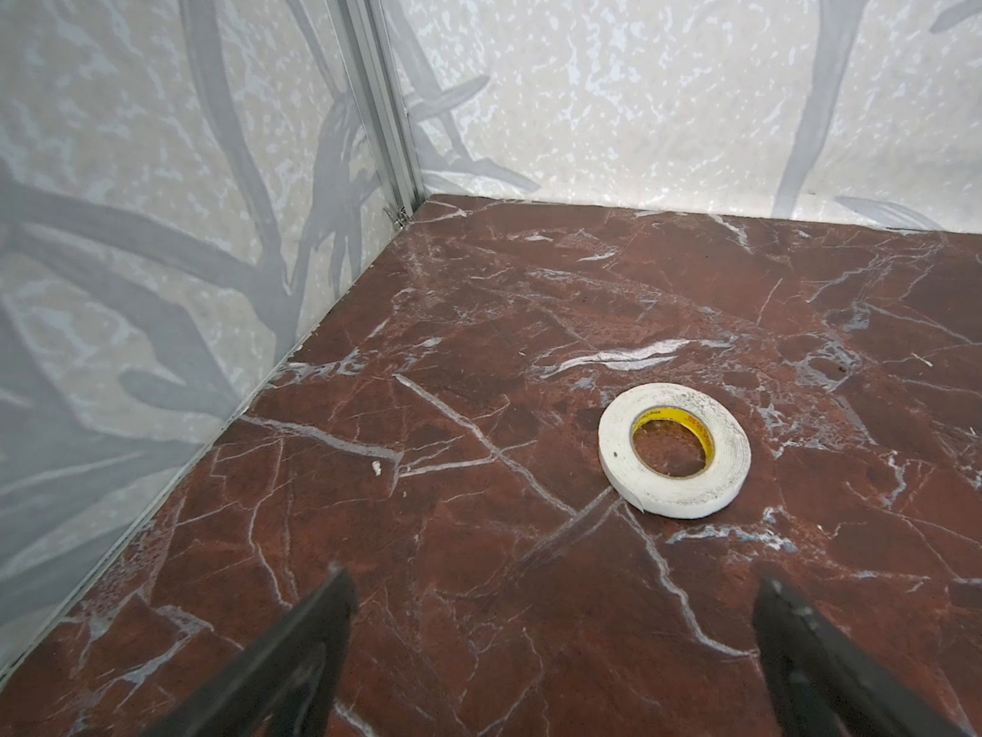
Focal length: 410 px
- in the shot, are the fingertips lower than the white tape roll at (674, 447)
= yes
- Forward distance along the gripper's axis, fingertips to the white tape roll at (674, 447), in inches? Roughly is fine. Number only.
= 4
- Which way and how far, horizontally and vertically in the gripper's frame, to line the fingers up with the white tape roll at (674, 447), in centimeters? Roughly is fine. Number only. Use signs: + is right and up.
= [7, -4]
